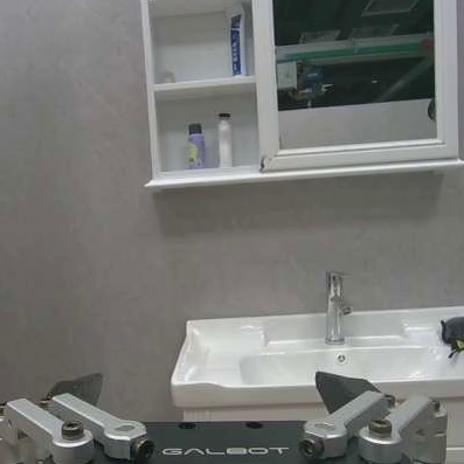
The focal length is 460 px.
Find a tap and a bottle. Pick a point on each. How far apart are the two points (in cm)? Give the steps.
Tap: at (339, 307), depth ~ 119.6 cm
Bottle: at (196, 142), depth ~ 119.4 cm
Difference across the image ~ 56.9 cm
Depth difference = 119.6 - 119.4 = 0.2 cm
Total distance = sqrt(difference across the image**2 + depth difference**2) = sqrt(56.9**2 + 0.2**2) = 56.9 cm
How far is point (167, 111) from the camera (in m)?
1.266
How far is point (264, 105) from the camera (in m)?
1.129
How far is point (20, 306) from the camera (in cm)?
135.6
